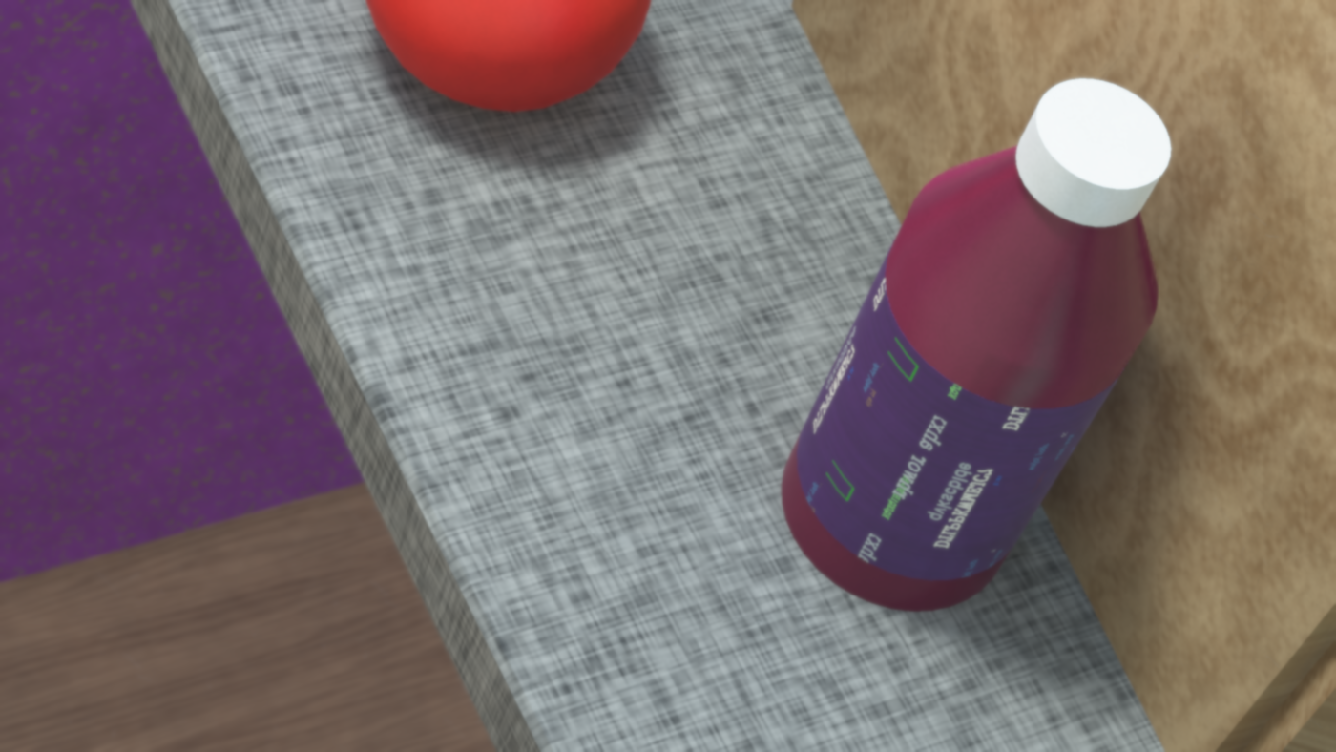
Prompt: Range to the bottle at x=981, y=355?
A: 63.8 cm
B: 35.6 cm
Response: A

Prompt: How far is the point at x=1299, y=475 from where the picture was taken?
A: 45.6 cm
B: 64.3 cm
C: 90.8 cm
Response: B

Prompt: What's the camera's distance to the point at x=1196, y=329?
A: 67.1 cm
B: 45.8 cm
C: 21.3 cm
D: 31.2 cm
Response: A

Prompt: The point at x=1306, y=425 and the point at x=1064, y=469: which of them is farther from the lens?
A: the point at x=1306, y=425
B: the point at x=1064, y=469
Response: B

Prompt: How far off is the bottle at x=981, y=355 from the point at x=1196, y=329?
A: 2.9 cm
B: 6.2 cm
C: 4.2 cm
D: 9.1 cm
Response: B

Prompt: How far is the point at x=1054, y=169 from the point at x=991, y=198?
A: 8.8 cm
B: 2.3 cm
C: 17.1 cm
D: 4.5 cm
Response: B

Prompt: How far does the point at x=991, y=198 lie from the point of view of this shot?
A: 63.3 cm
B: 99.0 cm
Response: A

